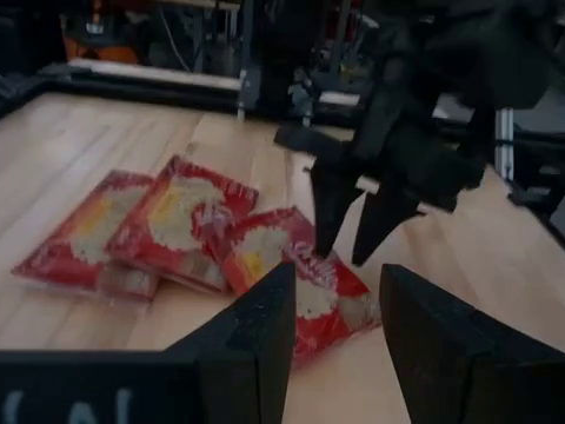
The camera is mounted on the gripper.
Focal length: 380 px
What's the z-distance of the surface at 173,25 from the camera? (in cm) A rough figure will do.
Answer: 294 centimetres
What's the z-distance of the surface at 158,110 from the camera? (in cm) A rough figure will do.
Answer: 61 centimetres
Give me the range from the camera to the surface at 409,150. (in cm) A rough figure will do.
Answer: 28 centimetres
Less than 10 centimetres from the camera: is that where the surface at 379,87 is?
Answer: nope
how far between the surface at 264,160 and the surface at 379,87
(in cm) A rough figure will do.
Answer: 24 centimetres
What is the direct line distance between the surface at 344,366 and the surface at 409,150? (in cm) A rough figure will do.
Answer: 17 centimetres
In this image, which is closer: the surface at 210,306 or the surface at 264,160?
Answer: the surface at 210,306
